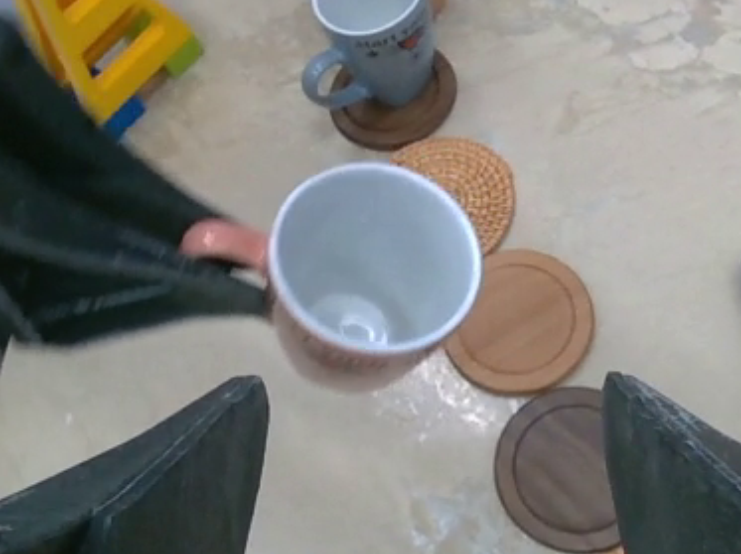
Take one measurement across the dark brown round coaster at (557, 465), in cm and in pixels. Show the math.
Physical span ≈ 8.3 cm
Edge pixels: (542, 396), (562, 551)
Span in pixels = √((562 − 542)² + (551 − 396)²) = 156 px
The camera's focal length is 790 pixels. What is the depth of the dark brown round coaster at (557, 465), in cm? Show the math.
Distance = focal length × physical span / span in pixels = 790 × 8.3 / 156 = 42.0 cm
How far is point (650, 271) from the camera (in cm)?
46.3
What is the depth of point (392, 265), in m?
0.29
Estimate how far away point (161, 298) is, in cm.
26.6
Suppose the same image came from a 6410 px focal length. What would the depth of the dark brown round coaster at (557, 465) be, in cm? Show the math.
Distance = focal length × physical span / span in pixels = 6410 × 8.3 / 156 = 341.0 cm
